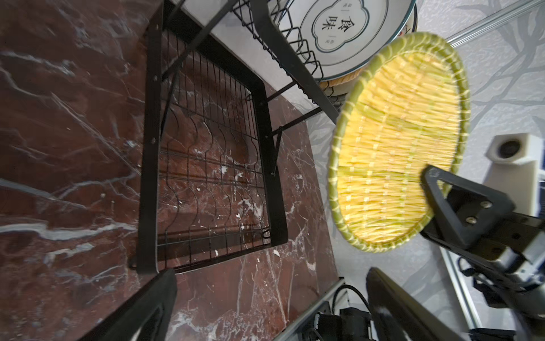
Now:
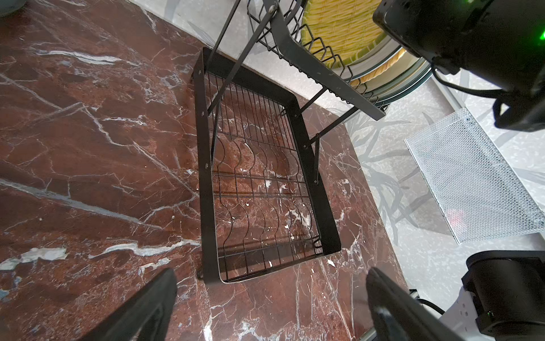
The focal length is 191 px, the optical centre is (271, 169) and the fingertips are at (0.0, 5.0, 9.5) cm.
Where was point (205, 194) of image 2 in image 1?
[149, 173]
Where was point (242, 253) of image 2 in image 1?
[186, 241]
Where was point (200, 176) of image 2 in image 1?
[145, 151]
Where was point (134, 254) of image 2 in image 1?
[41, 237]
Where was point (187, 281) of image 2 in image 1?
[114, 270]
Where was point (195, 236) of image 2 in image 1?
[130, 220]
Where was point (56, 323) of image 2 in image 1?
out of view
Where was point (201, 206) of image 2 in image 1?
[142, 186]
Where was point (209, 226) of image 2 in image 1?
[149, 209]
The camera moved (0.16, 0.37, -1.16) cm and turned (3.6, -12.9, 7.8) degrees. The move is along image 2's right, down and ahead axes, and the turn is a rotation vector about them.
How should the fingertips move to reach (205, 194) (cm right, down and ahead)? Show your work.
In image 1: (149, 173)
Lens distortion: small
Corrected for the turn = (149, 173) rotated by (-3.6, 12.9, -7.8) degrees = (204, 196)
Parallax in y = 196 - 194 = 2 px, too small to triangulate
Depth by eye: about 28.3 cm
Right of the camera: about -9.7 cm
Down from the camera: about 3.5 cm
Offset = (right, down, depth) - fingertips = (-9.7, 3.5, 28.3) - (0.0, 5.0, 9.5) = (-9.7, -1.5, 18.8) cm
Between the fingers? no
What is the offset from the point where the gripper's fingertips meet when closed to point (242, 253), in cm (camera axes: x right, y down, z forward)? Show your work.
In image 1: (186, 241)
Lens distortion: small
Corrected for the turn = (186, 241) rotated by (-3.6, 12.9, -7.8) degrees = (243, 258)
Parallax in y = 258 - 253 = 5 px, too small to triangulate
Depth by eye: about 31.1 cm
Right of the camera: about -4.7 cm
Down from the camera: about 12.8 cm
Offset = (right, down, depth) - fingertips = (-4.7, 12.8, 31.1) - (0.0, 5.0, 9.5) = (-4.7, 7.8, 21.6) cm
Between the fingers? no
